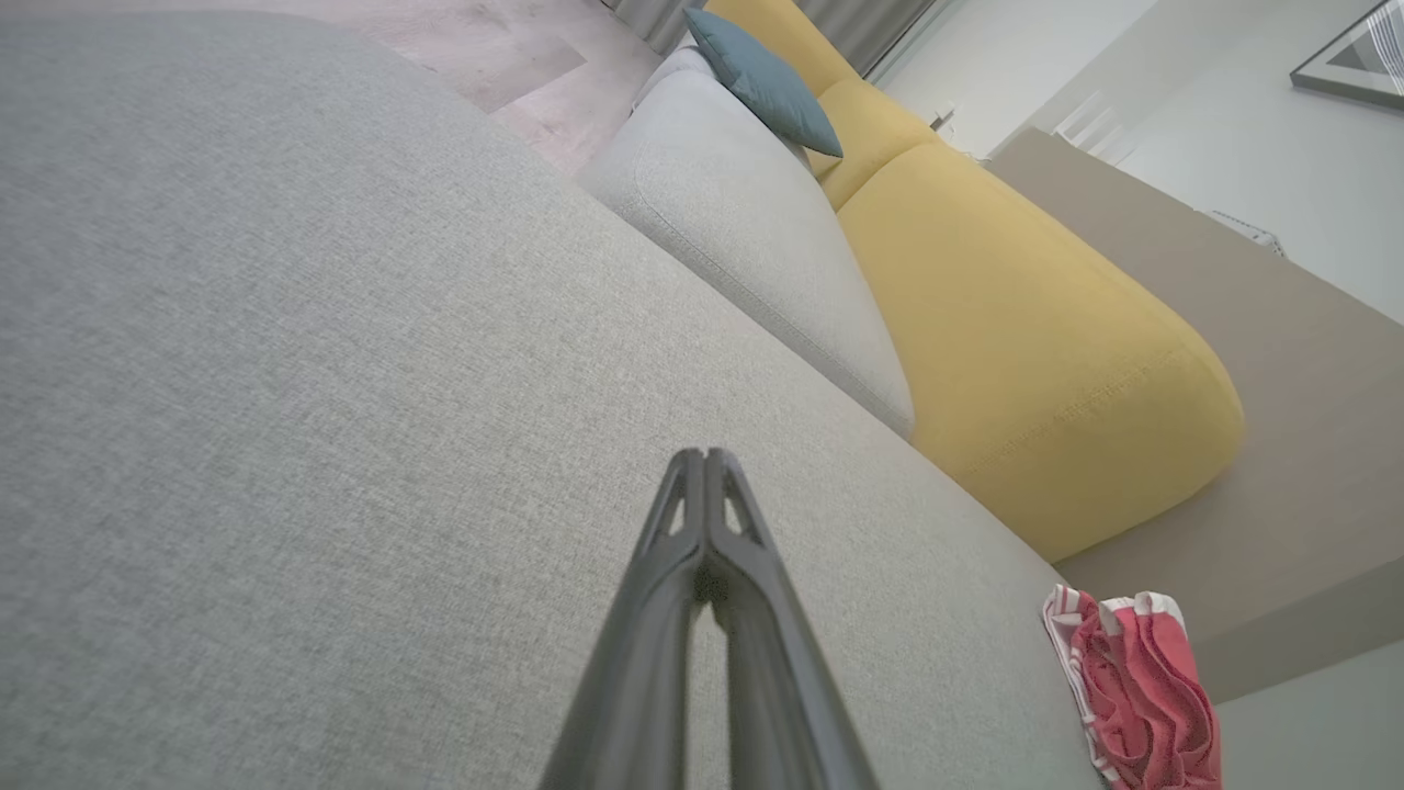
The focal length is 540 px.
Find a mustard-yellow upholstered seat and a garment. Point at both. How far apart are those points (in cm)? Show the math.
Mustard-yellow upholstered seat: at (1020, 352), depth ≈ 77.9 cm
Garment: at (1142, 691), depth ≈ 38.0 cm
Offset in the image plane ≈ 33.0 cm
Depth offset = 77.9 − 38.0 = 39.9 cm
Straight-line distance = √(offset in the image plane² + depth offset²) = √(33.0² + 39.9²) = 51.8 cm
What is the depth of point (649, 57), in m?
2.86
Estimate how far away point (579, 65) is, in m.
1.92
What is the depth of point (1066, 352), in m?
0.72
